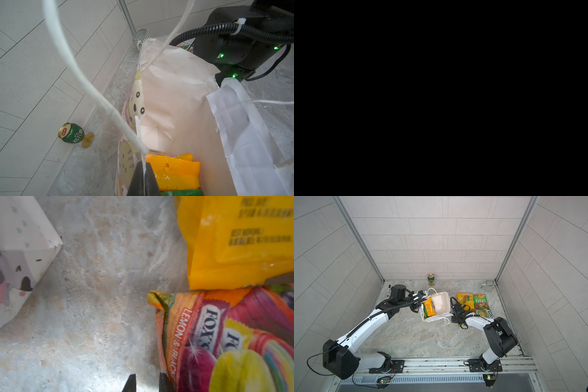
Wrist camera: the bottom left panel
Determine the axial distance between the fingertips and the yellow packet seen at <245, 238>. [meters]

0.009 m

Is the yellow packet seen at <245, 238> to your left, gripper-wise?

no

